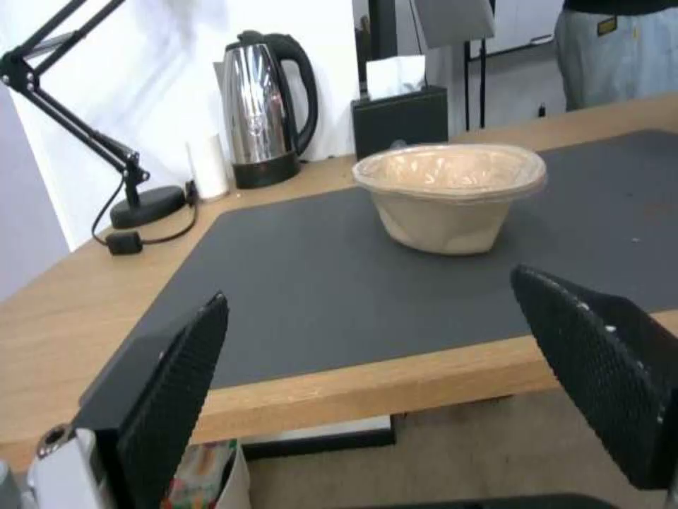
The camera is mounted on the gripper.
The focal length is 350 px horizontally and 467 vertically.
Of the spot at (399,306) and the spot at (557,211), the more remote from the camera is the spot at (557,211).
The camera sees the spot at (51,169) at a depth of 32.4 in.
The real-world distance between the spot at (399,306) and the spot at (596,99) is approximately 46.5 in.
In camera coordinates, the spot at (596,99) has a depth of 43.2 in.
